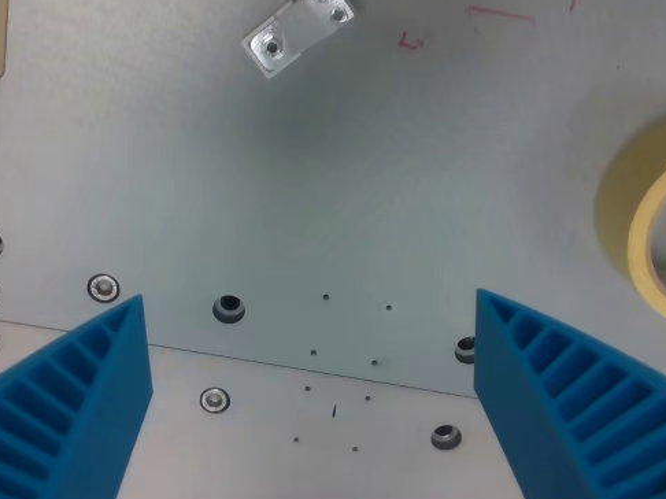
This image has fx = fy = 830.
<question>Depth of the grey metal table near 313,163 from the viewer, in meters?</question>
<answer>Approximately 0.437 m.</answer>
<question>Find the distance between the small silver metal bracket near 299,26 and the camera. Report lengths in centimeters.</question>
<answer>Approximately 38.8 cm.</answer>
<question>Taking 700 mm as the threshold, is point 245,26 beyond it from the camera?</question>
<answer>No.</answer>
